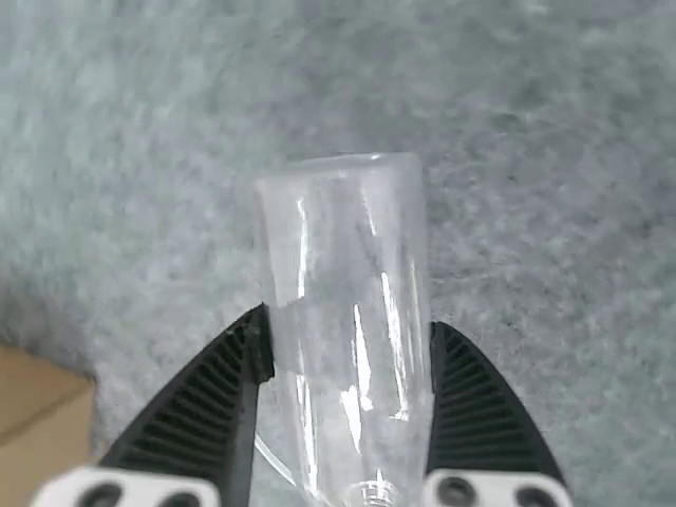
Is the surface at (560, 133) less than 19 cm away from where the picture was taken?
Yes
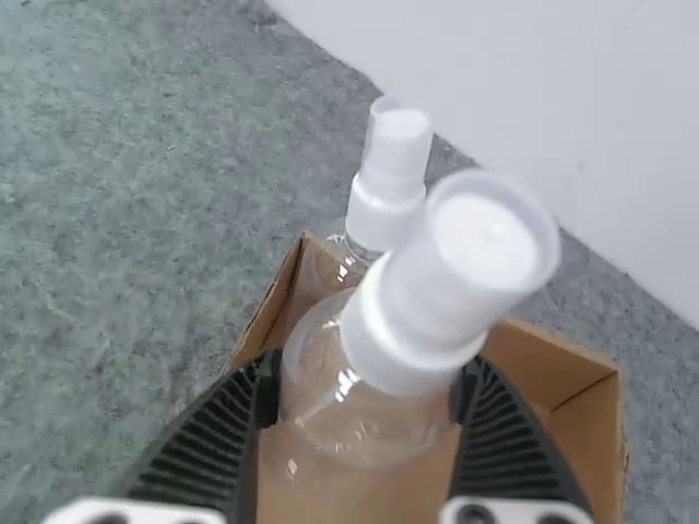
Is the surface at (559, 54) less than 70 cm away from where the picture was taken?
Yes
